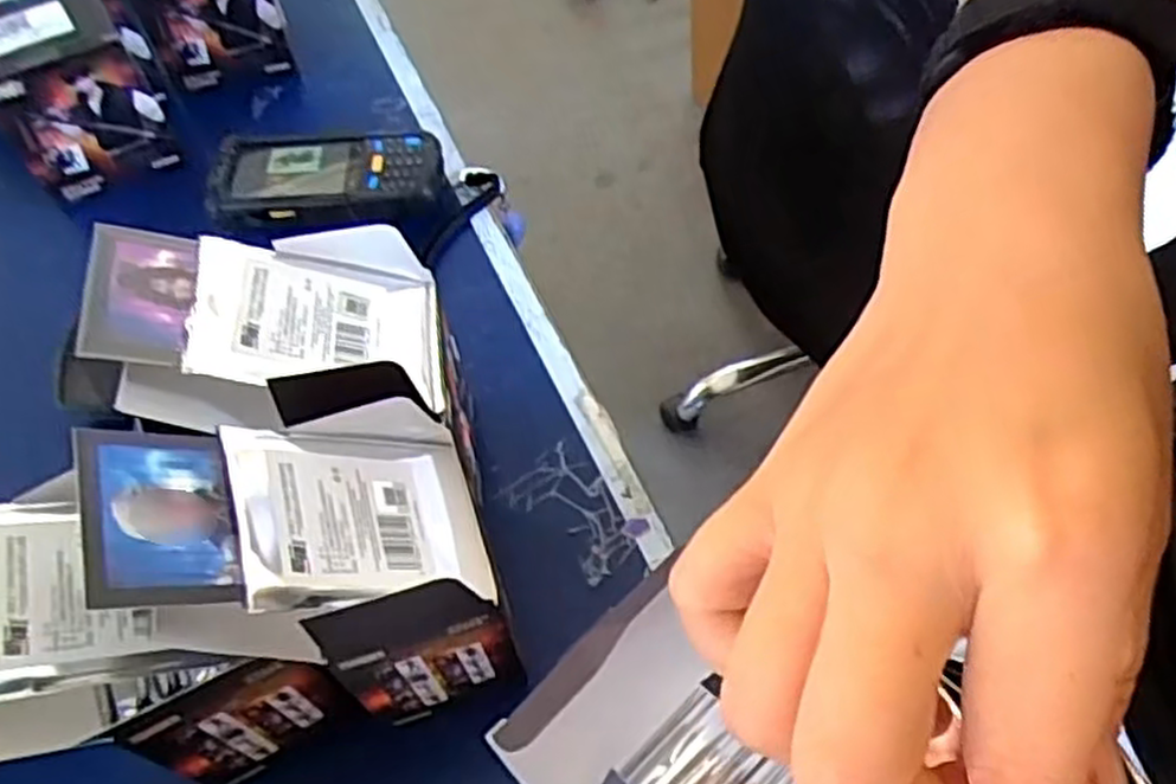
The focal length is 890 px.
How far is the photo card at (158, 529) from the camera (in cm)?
31.2
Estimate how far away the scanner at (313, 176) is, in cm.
63.0
